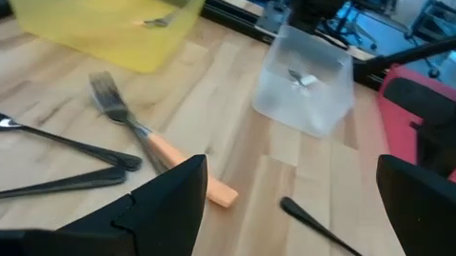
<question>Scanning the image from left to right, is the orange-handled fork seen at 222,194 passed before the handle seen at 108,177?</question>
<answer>No</answer>
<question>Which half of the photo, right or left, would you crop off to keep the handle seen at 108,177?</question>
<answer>Right</answer>
